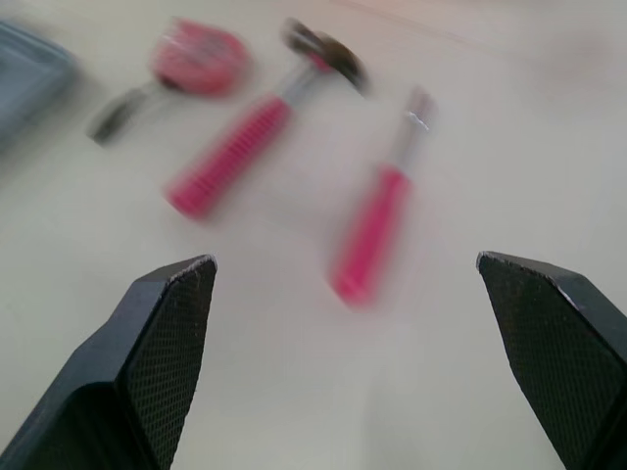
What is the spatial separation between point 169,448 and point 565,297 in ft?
0.248

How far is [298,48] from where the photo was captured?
292 millimetres

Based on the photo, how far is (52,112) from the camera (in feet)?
0.812

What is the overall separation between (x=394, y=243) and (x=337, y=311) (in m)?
0.052

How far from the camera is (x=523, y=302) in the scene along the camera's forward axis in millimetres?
81

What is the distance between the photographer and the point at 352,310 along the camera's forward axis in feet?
0.636

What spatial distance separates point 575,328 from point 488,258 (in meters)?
0.034

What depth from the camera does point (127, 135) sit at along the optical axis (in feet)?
0.808

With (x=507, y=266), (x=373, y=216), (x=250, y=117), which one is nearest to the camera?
(x=507, y=266)

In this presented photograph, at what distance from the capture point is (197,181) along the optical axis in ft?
0.720

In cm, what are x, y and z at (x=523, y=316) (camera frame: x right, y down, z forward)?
(4.5, 1.8, 8.1)

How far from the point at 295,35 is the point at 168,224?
18.1cm

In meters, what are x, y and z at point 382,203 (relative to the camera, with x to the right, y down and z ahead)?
(0.039, -0.017, 0.217)

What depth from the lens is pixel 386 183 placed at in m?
0.226

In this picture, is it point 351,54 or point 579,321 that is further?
point 351,54

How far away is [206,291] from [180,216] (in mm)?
139

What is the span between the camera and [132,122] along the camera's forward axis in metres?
0.252

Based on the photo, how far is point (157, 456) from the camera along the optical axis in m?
0.064

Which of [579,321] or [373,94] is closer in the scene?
[579,321]

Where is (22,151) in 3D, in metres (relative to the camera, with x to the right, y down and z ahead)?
(-0.174, -0.049, 0.232)

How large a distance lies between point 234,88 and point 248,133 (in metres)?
0.054

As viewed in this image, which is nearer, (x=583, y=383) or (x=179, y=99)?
(x=583, y=383)

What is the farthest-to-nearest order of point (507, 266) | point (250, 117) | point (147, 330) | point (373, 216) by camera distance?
point (250, 117) > point (373, 216) > point (507, 266) > point (147, 330)
